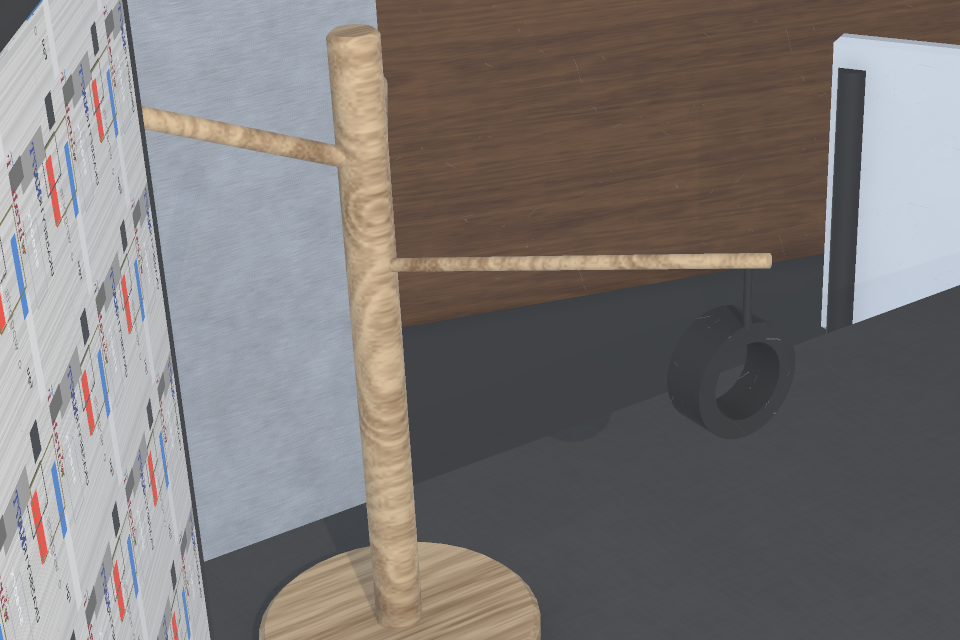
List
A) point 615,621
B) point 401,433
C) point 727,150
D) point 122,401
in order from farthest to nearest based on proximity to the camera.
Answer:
1. point 727,150
2. point 615,621
3. point 401,433
4. point 122,401

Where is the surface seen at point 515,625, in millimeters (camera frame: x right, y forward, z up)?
(16, 799, -139)

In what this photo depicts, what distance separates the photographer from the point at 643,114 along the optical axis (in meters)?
3.083

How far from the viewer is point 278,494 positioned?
224.6 centimetres

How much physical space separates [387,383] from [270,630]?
0.464 feet

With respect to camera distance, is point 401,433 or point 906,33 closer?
point 401,433

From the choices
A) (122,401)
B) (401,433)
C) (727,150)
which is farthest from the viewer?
(727,150)

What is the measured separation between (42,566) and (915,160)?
1485mm

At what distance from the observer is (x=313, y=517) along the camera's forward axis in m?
2.290

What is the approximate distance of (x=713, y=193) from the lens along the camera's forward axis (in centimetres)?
319.2

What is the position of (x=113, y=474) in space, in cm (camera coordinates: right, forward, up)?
(-9.1, 43.8, -3.9)

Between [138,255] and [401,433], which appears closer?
[138,255]

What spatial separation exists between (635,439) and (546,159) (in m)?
2.121

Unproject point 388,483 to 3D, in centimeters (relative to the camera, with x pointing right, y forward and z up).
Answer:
(-4.0, 76.5, -7.1)

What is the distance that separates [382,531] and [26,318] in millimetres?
426

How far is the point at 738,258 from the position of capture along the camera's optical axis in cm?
64.4

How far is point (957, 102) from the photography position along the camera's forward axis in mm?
1697

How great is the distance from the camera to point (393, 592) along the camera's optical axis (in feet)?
2.592

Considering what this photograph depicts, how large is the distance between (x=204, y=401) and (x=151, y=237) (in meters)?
1.658

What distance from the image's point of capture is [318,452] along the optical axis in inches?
88.87

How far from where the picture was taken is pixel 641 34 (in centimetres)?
301.8

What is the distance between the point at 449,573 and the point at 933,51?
3.393 feet

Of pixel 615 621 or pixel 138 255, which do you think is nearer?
pixel 138 255
